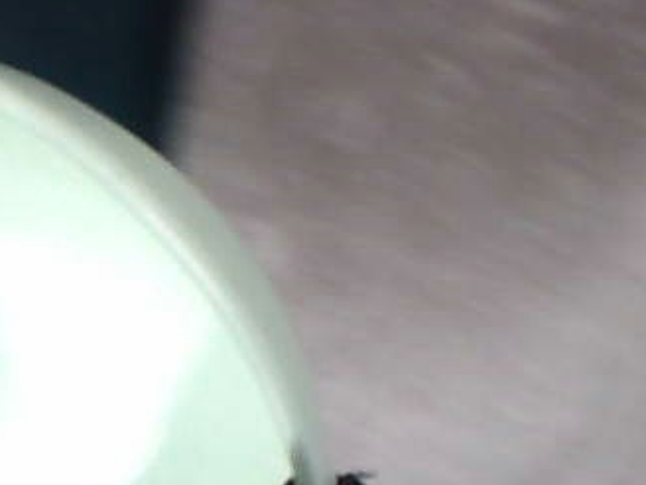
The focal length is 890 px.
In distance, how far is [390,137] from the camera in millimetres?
246

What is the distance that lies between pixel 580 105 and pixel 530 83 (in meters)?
0.014

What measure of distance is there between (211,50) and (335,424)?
0.113 m

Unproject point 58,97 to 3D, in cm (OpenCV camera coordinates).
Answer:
(-3.2, -1.7, 10.9)

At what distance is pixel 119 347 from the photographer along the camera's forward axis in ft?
0.490

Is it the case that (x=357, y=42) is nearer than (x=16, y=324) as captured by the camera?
No

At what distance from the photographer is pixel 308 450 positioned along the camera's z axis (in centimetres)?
10.4

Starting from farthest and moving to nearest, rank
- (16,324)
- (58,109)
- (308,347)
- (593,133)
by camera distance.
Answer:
(308,347) → (593,133) → (16,324) → (58,109)

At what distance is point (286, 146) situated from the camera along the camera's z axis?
25.1 cm

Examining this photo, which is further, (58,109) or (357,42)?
(357,42)

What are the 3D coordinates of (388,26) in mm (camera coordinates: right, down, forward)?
(18, -57, 241)

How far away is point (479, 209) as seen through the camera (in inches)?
9.62

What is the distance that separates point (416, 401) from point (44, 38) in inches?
5.79

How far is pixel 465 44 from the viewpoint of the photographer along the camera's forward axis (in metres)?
0.239

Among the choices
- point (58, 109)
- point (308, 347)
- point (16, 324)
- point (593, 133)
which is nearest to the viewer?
point (58, 109)

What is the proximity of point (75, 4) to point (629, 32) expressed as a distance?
0.148 meters

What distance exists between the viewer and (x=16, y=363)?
155 millimetres

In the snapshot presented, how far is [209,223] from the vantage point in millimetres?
108

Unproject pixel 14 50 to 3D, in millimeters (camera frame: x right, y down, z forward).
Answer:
(-87, -54, 256)

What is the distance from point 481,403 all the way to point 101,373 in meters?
0.132

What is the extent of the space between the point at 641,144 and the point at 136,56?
0.452ft

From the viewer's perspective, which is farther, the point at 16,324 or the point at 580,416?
the point at 580,416

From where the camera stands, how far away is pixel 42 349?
0.154m
